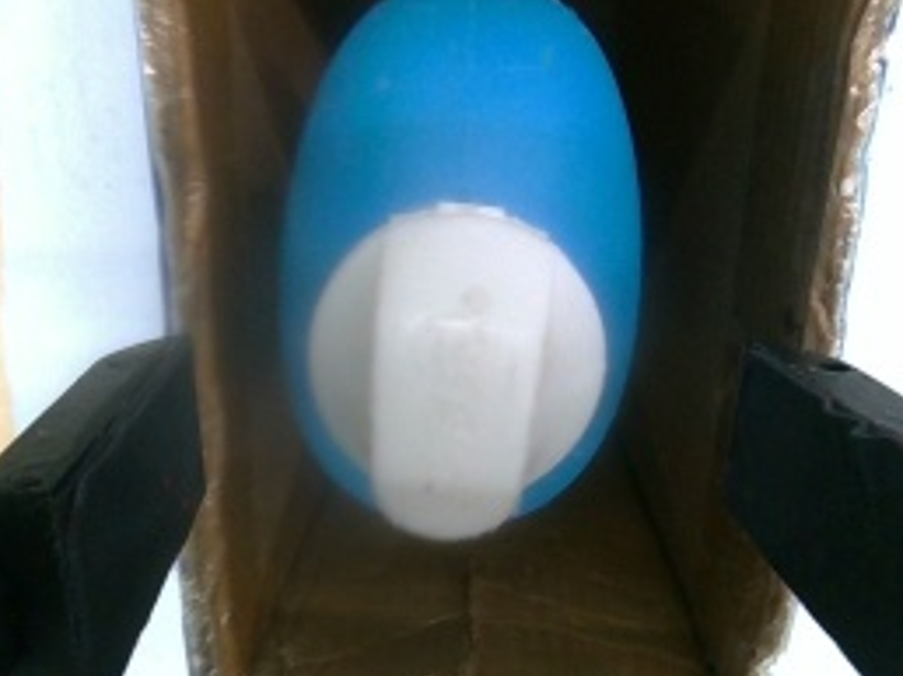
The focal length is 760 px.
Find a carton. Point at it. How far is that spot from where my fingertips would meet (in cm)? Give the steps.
Where the fingertips would meet: at (453, 384), depth ≈ 11.4 cm
Carton: at (603, 618), depth ≈ 15.0 cm
Ahead = object depth - fingertip depth = 15.0 - 11.4 = 3.6 cm
Right of the fingertips ≈ 3.3 cm
Down from the fingertips ≈ 4.9 cm
Total distance = √(ahead² + right² + down²) = √(3.6² + 3.3² + 4.9²) = 6.9 cm
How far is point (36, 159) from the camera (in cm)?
29.2
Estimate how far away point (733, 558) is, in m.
0.123
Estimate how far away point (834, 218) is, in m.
0.110
